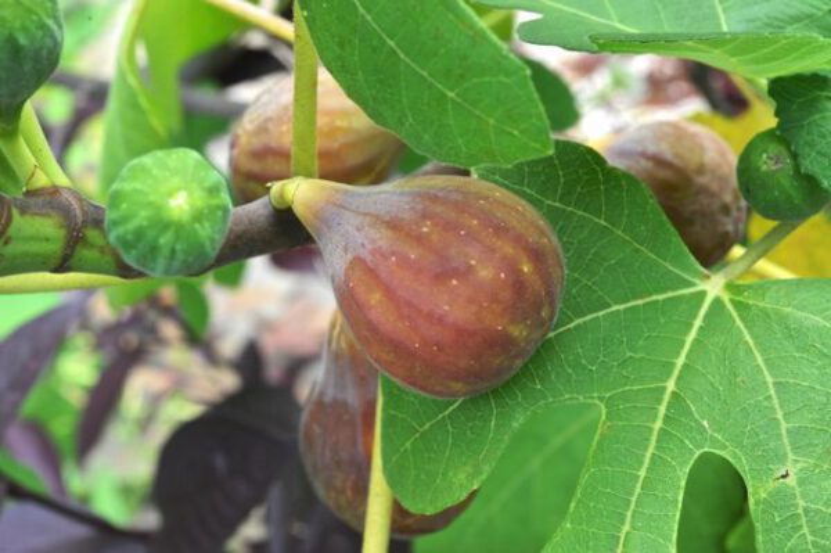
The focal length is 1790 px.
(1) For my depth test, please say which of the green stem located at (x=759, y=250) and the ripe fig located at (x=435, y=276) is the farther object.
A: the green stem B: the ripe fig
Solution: A
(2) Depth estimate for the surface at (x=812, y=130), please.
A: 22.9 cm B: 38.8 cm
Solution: B
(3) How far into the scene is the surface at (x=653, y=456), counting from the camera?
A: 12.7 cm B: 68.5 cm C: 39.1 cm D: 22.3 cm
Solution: C
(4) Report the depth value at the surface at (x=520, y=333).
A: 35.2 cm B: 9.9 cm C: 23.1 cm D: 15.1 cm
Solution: A
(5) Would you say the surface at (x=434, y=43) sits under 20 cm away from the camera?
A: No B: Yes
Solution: A
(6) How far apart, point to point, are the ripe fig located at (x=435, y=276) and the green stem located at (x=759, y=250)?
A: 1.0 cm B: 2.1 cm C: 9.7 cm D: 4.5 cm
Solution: C
